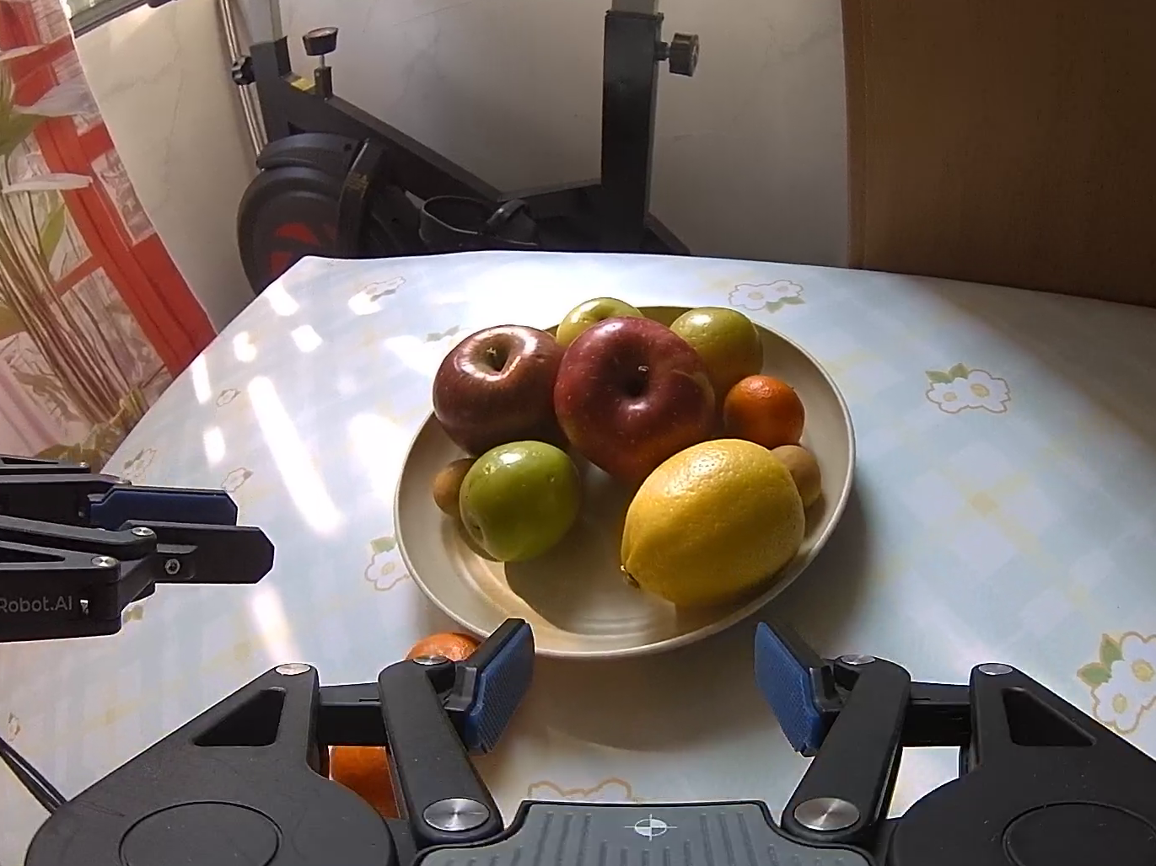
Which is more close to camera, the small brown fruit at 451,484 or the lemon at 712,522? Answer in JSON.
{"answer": "lemon"}
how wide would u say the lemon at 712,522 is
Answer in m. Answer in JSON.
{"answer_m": 0.063}
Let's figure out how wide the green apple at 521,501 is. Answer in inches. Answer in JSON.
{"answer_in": 2.0}
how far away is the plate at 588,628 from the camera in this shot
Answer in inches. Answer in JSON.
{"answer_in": 9.2}
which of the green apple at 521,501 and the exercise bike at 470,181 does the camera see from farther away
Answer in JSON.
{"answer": "exercise bike"}
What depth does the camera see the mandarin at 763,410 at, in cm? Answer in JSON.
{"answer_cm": 25.3}
